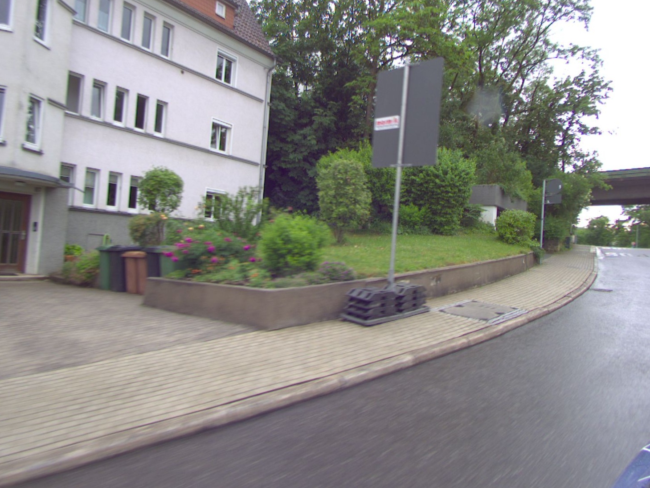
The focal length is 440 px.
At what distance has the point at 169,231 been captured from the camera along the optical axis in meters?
10.8

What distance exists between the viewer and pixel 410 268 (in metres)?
8.89

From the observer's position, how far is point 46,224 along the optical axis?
12.2m

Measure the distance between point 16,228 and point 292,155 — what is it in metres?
12.4

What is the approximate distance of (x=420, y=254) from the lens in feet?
34.8

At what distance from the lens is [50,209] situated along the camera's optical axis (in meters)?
12.3

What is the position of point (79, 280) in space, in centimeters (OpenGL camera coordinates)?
(-624, -90, -1098)

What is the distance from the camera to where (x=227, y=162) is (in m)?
19.3

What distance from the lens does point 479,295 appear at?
9.45 metres

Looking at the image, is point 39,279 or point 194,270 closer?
point 194,270

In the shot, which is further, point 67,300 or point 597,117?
point 597,117

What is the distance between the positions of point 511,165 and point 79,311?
62.9 feet

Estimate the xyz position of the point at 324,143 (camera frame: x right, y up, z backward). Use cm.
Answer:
(-5, 500, -2271)

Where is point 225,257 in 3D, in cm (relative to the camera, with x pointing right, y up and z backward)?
(-182, -24, -795)

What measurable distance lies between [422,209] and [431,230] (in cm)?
86

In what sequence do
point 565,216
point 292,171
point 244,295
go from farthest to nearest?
point 565,216 > point 292,171 > point 244,295

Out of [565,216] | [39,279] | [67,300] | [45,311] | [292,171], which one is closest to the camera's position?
[45,311]

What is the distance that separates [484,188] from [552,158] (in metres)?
22.1

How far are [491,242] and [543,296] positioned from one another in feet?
18.6

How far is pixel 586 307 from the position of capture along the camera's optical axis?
935 centimetres

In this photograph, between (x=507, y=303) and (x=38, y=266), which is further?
(x=38, y=266)

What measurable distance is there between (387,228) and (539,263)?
5634 millimetres

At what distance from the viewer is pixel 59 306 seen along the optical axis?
760 cm
